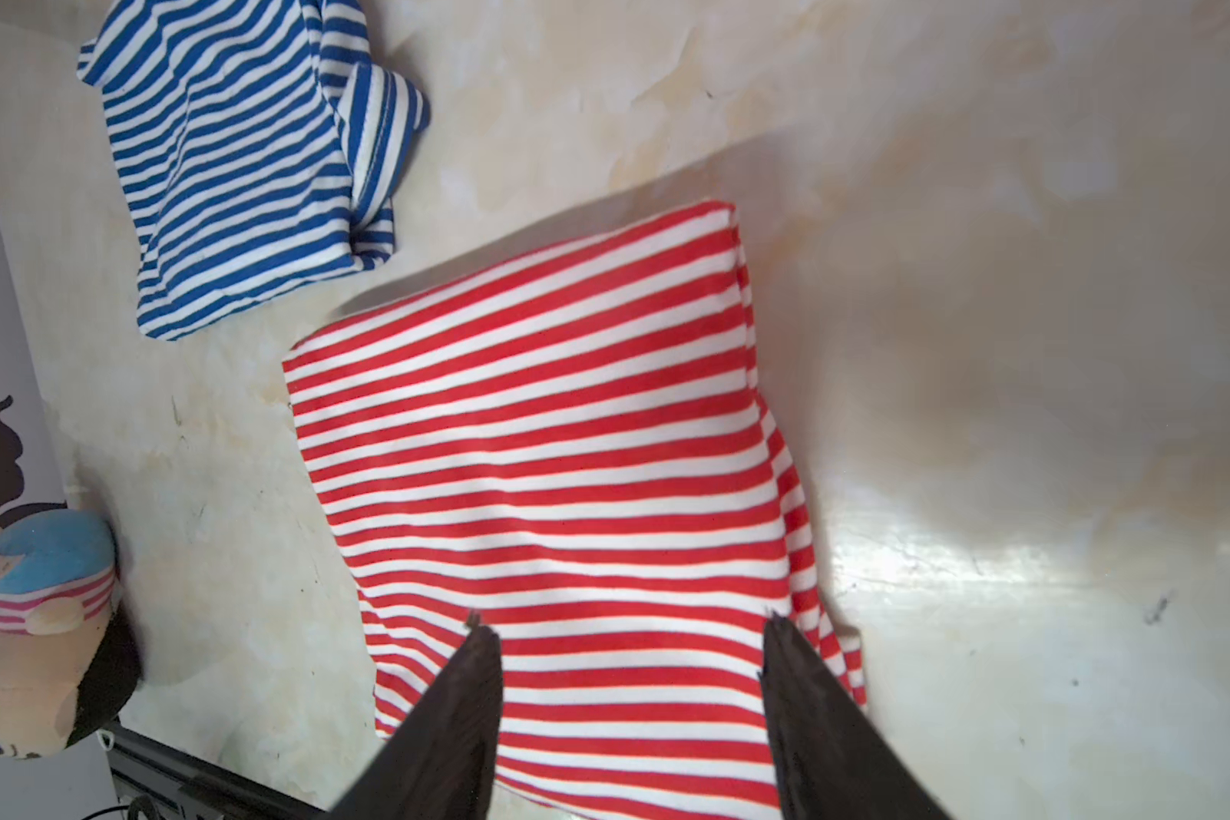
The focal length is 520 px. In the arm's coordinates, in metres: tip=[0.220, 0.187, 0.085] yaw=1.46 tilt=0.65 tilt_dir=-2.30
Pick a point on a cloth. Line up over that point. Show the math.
Cloth: at (545, 451)
Going straight down, the gripper lands at: (725, 542)
Error right in the image ≈ -0.060 m
Error up in the image ≈ 0.015 m
Image right, in the arm's axes = (cos(yaw), sin(yaw)) = (cos(1.46), sin(1.46)) = (0.111, 0.994)
Image up, in the arm's axes = (-sin(yaw), cos(yaw)) = (-0.994, 0.111)
Move = error right * image right + error up * image up = -0.060 * (0.111, 0.994) + 0.015 * (-0.994, 0.111) = (-0.022, -0.058) m
New position = tip + move = (0.220, 0.187) + (-0.022, -0.058) = (0.198, 0.129) m
Length of the move = sqrt((-0.022)^2 + (-0.058)^2) = 0.062 m
Already lined up (within 0.02 m)? 0.062 >= 0.02, so no
